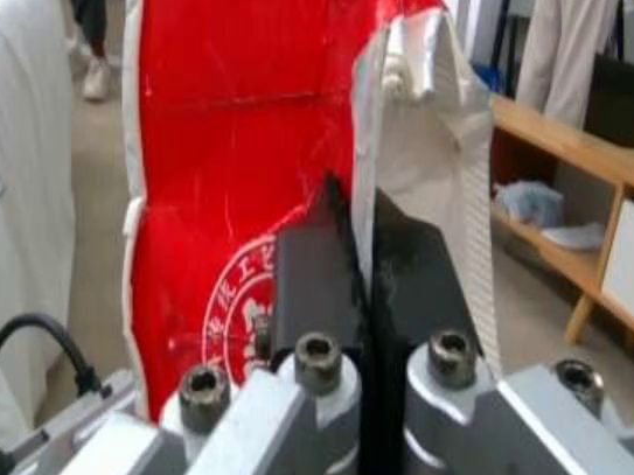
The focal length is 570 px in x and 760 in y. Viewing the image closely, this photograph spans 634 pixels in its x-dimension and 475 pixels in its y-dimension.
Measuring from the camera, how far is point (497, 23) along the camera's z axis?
12.648ft

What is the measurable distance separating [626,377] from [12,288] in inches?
54.62

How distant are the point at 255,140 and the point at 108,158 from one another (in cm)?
206.7

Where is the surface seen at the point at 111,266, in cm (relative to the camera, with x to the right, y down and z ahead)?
(-50.1, 5.3, 136.5)

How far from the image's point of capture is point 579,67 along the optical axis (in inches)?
90.70

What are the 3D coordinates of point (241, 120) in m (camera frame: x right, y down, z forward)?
(-0.021, -0.024, 0.153)

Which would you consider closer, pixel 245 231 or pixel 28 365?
pixel 245 231

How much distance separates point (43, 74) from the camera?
42.82 inches

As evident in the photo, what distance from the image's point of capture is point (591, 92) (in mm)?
1855

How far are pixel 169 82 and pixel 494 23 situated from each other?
4.038m

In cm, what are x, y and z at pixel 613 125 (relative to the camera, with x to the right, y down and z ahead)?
(91.0, -26.0, 177.5)

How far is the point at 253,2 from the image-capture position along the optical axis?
147mm

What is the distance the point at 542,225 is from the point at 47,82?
53.08 inches

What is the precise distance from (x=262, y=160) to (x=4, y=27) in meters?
0.876

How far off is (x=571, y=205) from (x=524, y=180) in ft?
0.534

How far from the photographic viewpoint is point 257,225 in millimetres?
156

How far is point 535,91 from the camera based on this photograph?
2503mm

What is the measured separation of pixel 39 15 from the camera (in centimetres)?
117.7

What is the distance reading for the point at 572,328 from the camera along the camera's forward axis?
5.089 feet

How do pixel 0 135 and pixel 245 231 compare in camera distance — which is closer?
pixel 245 231
